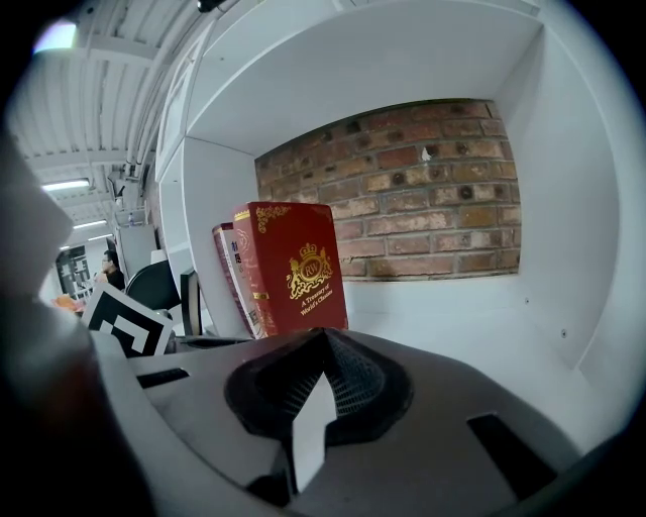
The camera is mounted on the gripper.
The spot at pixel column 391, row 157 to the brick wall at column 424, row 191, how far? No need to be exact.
~13 cm
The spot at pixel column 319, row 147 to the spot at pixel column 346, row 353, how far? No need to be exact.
~52 cm
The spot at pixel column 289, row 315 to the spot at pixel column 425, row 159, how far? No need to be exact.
~47 cm
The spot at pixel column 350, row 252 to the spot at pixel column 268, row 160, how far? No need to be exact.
~46 cm
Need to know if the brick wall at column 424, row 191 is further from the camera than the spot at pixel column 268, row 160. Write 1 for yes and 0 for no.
0
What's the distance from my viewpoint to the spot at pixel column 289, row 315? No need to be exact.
Maybe 20 cm.
